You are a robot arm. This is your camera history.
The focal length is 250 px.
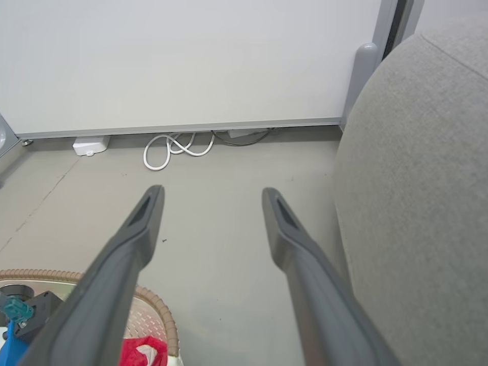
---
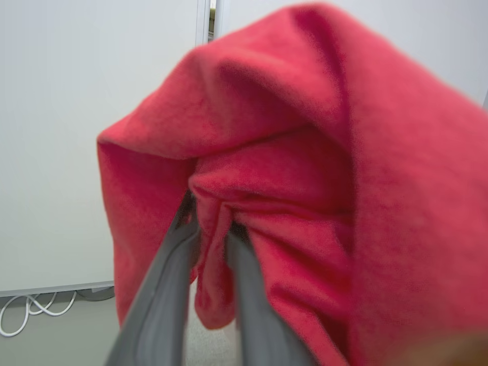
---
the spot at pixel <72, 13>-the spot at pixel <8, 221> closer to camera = the spot at pixel <72, 13>
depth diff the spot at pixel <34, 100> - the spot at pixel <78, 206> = -110 mm
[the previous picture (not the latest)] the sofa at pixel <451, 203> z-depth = 152 mm
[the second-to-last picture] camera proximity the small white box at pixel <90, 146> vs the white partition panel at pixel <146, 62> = the white partition panel
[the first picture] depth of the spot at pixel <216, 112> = 608 mm
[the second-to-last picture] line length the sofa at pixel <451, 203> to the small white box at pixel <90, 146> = 795 mm
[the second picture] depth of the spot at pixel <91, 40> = 508 mm
